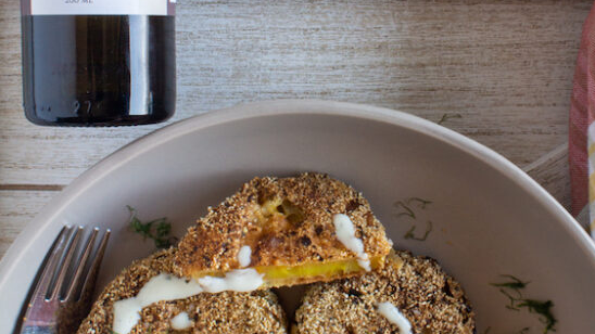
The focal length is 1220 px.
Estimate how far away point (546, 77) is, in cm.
51.9
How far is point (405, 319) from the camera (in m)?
0.487
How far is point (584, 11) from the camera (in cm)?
51.8
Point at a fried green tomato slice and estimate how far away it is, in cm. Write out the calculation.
Pixel: (285, 232)
Edge pixels: (176, 248), (380, 226)
Apparent size = sqrt((380 - 176)^2 + (248 - 226)^2) = 205 px
Actual size ≈ 8.1 cm
Depth = focal length * actual size / apparent size = 1220 * 8.1 / 205 = 48.2 cm
